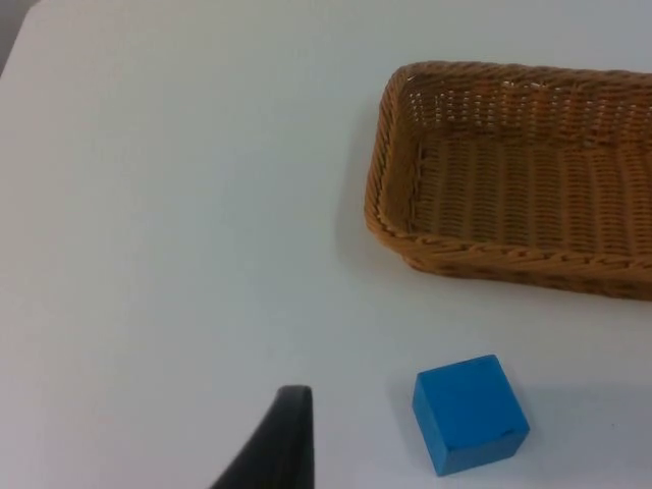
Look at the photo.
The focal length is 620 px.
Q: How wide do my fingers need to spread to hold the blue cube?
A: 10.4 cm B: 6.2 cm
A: B: 6.2 cm
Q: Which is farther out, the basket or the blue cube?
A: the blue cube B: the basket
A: B: the basket
